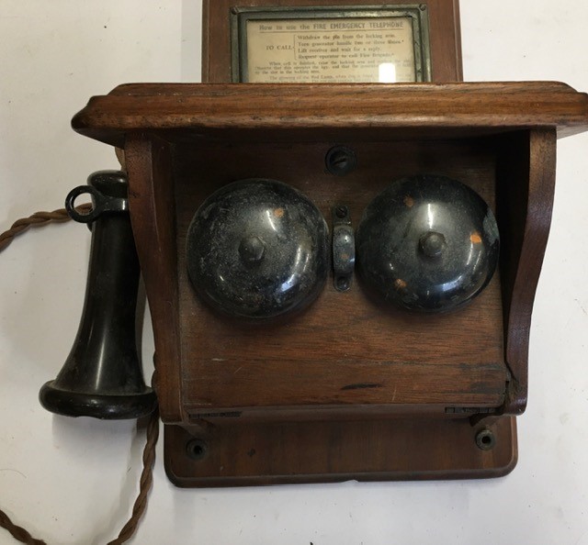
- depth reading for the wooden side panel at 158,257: 47 centimeters
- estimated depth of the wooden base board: 56 centimeters
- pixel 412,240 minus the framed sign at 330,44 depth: -9 centimeters
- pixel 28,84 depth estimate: 60 centimeters
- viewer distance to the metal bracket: 49 centimeters
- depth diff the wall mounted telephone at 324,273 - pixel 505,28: -12 centimeters
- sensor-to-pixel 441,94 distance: 44 centimeters
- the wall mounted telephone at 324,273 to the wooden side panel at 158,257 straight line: 9 centimeters
